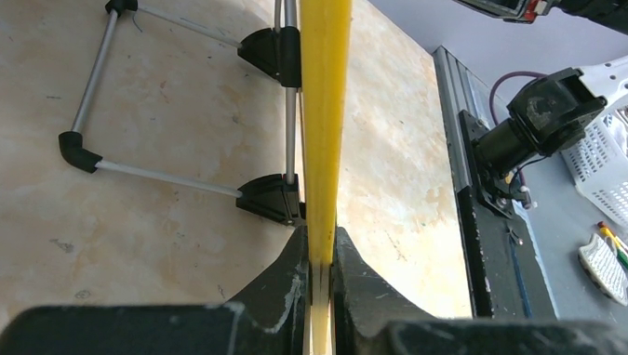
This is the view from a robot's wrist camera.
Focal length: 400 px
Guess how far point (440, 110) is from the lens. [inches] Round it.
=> roughly 24 inches
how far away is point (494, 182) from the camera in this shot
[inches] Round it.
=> roughly 20 inches
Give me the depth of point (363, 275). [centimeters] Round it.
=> roughly 10 centimeters
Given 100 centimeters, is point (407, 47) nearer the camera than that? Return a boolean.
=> true
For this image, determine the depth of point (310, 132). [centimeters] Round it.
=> roughly 8 centimeters
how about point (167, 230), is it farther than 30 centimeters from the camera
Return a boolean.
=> false
